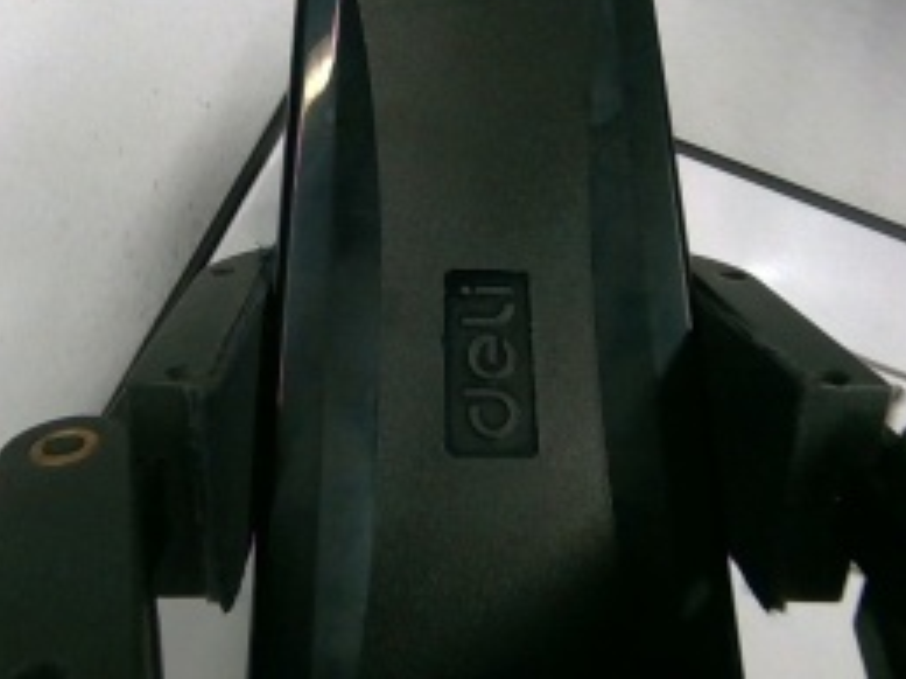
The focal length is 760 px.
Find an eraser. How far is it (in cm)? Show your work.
Pixel: (473, 313)
Edges: (281, 301), (687, 301)
Apparent size = 687 - 281 = 406 px
True size: about 4.2 cm
Depth = focal length * true size / apparent size = 760 * 4.2 / 406 = 7.9 cm
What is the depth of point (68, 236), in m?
0.14
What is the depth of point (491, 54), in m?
0.09
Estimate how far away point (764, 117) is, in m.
0.17
